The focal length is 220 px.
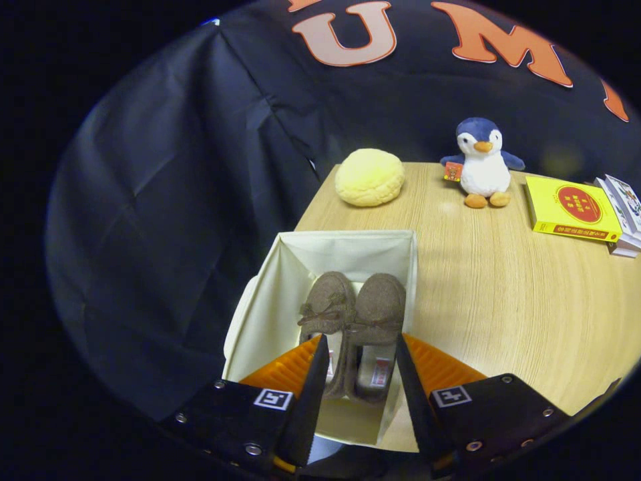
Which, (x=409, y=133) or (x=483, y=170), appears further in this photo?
(x=409, y=133)

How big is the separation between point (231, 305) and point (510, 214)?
0.94 m

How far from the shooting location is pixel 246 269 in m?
0.84

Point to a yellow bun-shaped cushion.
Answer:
(370, 177)

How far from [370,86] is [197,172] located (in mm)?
625

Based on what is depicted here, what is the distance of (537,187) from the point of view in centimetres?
31.1

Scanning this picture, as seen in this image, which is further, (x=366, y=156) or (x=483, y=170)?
(x=366, y=156)

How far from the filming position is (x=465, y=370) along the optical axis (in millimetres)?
73

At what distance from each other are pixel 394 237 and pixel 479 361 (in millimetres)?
271

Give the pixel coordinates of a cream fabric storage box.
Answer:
(276, 280)

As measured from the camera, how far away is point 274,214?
915 millimetres

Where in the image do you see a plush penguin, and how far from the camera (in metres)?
(482,168), 0.345 metres

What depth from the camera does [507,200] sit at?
346 mm

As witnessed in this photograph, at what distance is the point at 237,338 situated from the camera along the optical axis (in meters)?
0.23

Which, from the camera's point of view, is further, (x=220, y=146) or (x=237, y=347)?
(x=220, y=146)

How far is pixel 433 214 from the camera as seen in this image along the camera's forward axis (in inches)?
17.30

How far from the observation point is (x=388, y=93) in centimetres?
49.3

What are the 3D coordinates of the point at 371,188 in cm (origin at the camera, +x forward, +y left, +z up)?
(45.0, -10.6, 13.1)

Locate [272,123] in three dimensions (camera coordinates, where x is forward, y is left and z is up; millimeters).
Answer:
(714, 205, 508)

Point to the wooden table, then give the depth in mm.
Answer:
[497, 294], 280 mm

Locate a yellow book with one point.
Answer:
[569,208]

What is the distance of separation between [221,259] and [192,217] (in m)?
0.21
